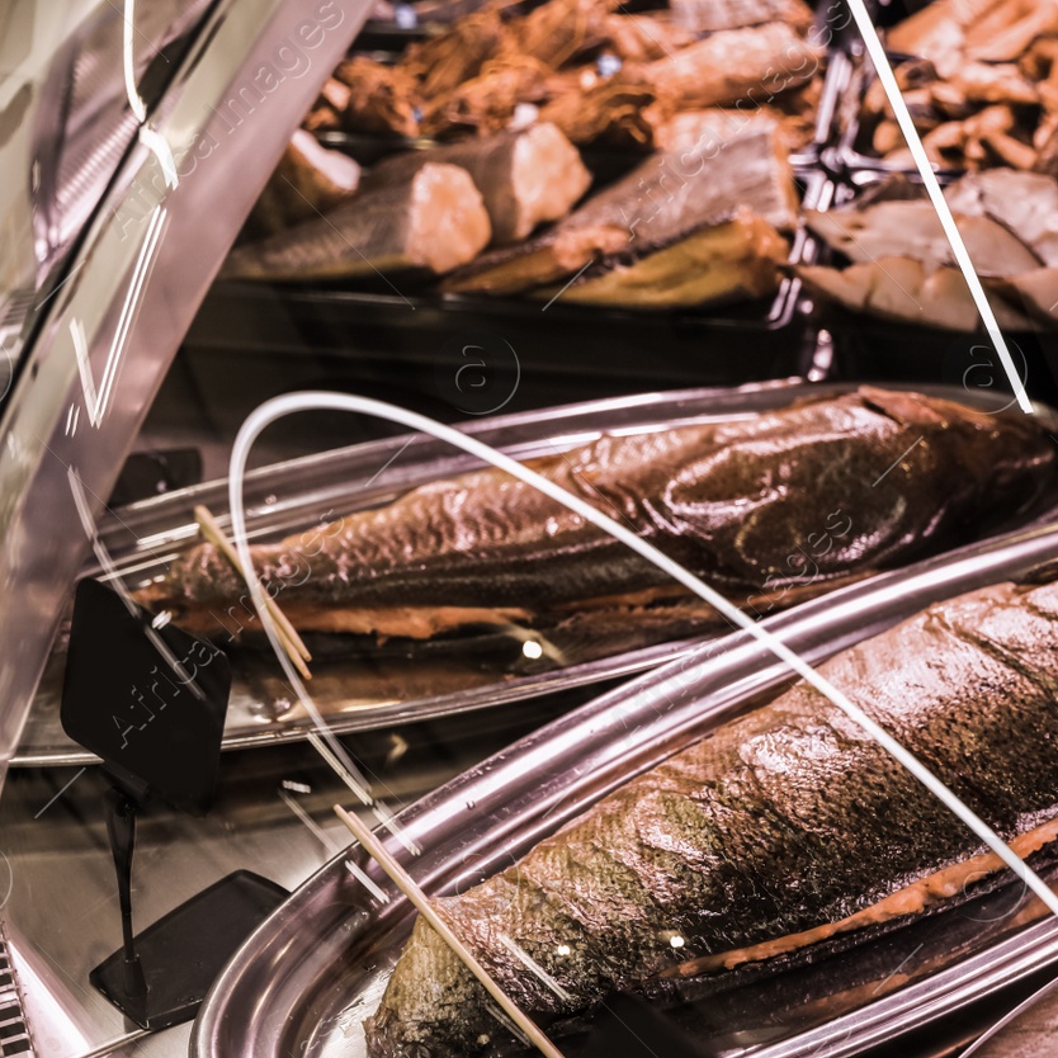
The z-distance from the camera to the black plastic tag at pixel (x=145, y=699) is 0.66 meters.
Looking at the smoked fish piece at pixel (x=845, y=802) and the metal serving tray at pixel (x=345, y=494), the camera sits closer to the smoked fish piece.
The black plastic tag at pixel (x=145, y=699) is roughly 0.06 meters across.
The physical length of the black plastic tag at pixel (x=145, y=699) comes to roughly 0.09 meters.
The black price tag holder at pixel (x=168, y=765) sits 0.67 meters from the camera.
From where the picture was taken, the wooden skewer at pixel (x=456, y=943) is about 0.63 meters away.
